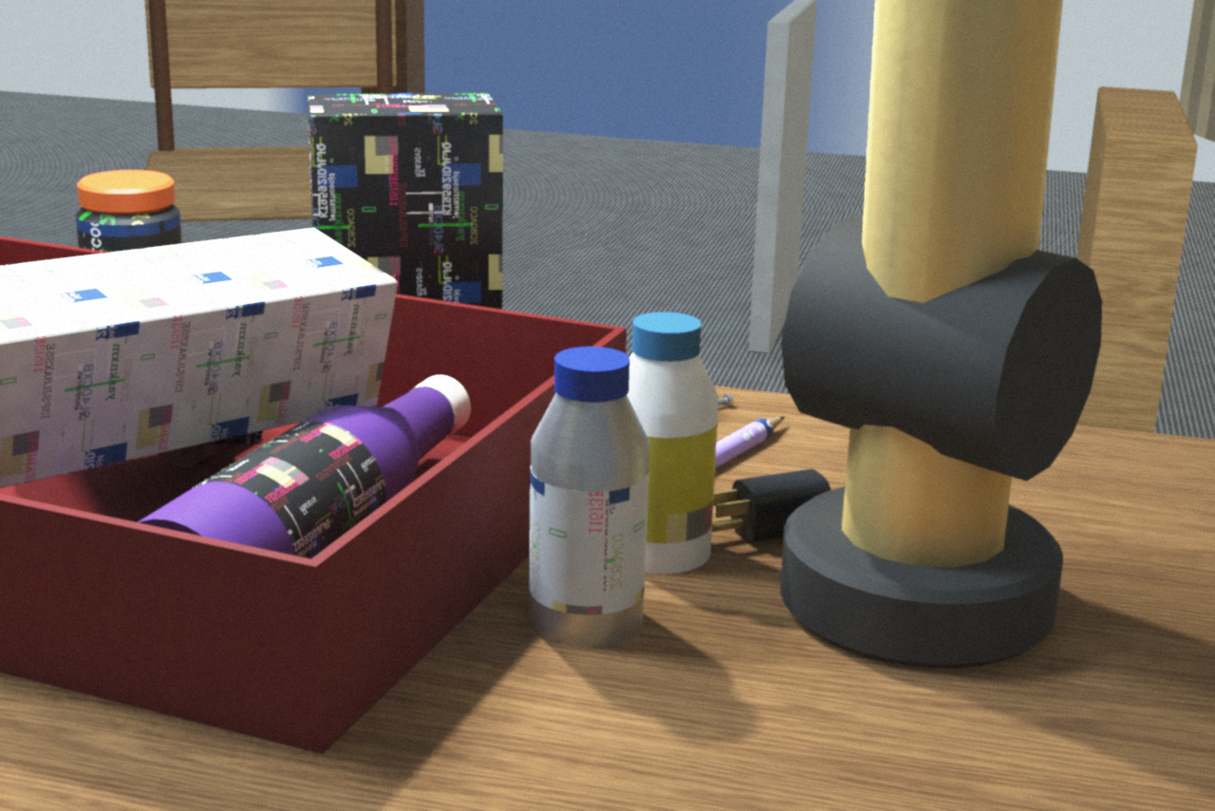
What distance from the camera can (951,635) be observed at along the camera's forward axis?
2.189 feet

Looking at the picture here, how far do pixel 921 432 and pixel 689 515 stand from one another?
12.7 centimetres

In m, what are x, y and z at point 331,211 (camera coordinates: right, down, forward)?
(-0.146, -0.103, 0.890)

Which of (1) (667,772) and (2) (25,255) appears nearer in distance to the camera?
(1) (667,772)

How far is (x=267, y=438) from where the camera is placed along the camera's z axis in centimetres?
88.2

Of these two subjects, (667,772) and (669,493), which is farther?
(669,493)

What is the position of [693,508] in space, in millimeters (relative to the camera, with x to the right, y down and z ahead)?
(38, 46, 744)

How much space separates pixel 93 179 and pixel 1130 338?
1.616 m

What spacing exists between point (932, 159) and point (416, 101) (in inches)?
14.77

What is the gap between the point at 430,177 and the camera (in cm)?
89.4

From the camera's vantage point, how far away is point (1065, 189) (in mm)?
4896

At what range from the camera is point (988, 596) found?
2.183ft

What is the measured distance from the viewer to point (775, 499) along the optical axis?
2.539 feet

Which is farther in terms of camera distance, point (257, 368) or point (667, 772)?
point (257, 368)

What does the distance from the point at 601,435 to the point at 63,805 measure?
238 millimetres

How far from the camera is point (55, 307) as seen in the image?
67.8 centimetres

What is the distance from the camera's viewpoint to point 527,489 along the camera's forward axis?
29.52 inches
